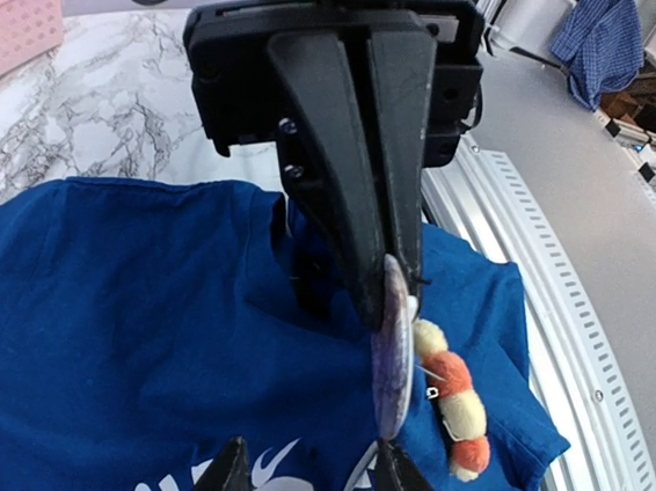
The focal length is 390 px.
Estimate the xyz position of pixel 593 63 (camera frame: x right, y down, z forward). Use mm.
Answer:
(508, -346, 581)

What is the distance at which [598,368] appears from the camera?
281mm

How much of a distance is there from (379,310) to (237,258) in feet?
0.517

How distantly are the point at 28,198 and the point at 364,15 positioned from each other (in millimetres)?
236

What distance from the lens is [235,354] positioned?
19.8 cm

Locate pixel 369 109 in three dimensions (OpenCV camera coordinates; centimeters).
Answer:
(1.1, -3.5, 9.9)

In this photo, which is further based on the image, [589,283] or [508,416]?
[589,283]

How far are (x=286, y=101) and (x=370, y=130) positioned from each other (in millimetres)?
23

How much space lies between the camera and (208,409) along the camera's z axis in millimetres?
180

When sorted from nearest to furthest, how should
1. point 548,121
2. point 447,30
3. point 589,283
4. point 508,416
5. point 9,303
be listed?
1. point 447,30
2. point 9,303
3. point 508,416
4. point 589,283
5. point 548,121

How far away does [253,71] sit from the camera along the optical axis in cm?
10.9

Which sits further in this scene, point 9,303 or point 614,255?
point 614,255

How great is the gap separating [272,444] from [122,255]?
140 millimetres

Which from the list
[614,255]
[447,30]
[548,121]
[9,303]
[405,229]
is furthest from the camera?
[548,121]

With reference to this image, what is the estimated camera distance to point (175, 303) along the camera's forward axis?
0.208 metres

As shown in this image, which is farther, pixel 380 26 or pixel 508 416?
pixel 508 416

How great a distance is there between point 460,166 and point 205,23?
0.328m

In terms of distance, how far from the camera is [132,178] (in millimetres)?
241

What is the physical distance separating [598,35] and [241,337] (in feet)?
2.588

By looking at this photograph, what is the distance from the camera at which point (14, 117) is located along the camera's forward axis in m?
0.258

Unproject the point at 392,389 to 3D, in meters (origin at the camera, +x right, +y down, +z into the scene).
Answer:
(0.014, 0.031, 0.080)

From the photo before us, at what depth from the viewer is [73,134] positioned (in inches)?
10.36

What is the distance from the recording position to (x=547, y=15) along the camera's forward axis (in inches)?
23.25
